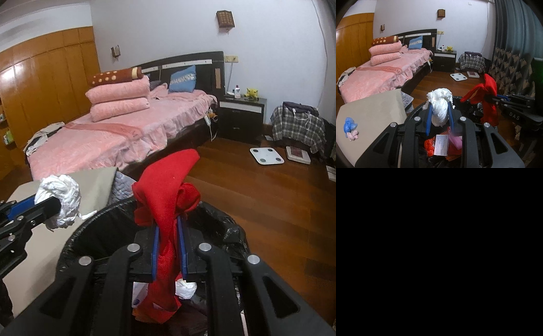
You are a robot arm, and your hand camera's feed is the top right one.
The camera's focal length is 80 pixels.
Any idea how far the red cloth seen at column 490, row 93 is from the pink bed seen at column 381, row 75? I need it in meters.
0.959 meters
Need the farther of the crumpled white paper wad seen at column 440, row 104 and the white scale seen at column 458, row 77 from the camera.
the white scale
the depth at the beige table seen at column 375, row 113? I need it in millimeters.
261 millimeters
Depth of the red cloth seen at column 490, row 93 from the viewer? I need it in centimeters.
14.8 centimeters
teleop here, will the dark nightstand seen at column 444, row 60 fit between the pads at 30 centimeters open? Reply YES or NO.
NO
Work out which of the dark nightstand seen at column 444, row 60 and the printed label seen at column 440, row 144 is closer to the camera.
the printed label
